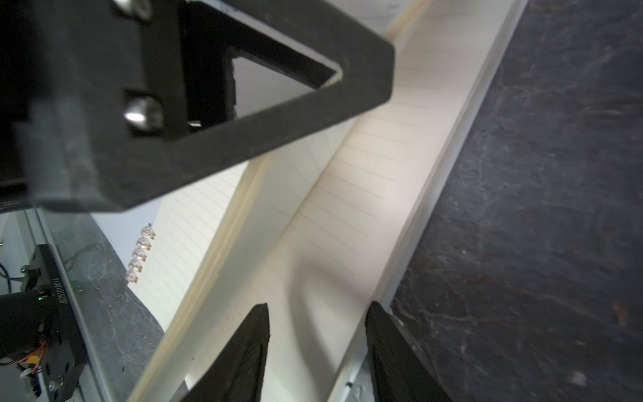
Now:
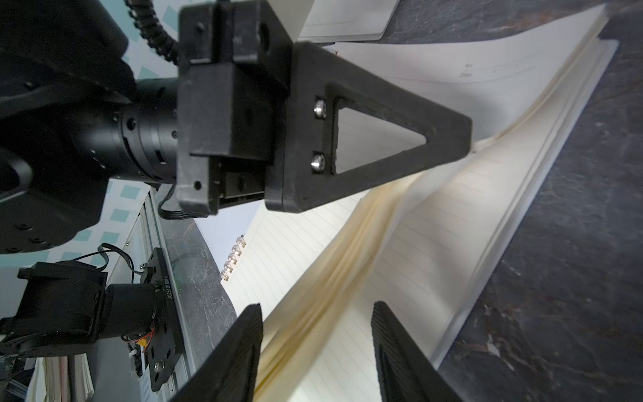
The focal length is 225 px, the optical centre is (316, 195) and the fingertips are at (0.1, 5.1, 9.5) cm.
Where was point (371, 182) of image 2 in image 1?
[256, 147]
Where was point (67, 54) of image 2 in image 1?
out of view
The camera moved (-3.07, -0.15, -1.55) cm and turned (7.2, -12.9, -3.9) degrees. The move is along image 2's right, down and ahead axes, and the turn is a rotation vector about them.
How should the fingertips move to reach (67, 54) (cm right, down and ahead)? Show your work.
Match in image 1: out of view, so can't triangulate
Depth ≈ 8.9 cm
Right of the camera ≈ -9.8 cm
Down from the camera ≈ -5.2 cm
Offset = (right, down, depth) - fingertips = (-9.8, -5.2, 8.9) - (0.1, 5.1, 9.5) = (-9.9, -10.3, -0.6) cm
Would closing now pinch that exact spot? no
